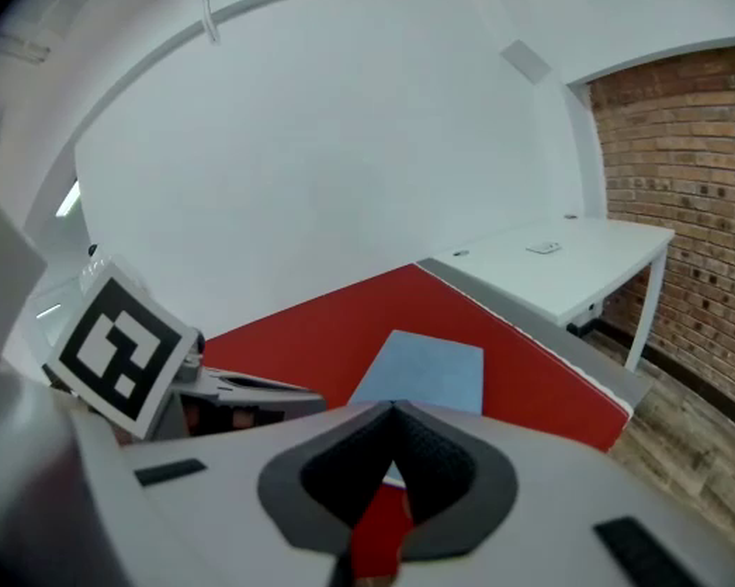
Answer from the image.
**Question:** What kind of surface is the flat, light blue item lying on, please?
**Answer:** A flat red surface

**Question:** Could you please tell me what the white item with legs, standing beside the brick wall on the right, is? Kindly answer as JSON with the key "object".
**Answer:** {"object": "table"}

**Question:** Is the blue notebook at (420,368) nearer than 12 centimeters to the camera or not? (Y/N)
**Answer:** N.

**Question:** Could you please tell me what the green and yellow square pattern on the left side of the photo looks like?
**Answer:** The square pattern on the left is actually black and white, and it looks like a printed blocky marker.

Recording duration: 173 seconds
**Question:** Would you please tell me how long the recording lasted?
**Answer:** 173 seconds

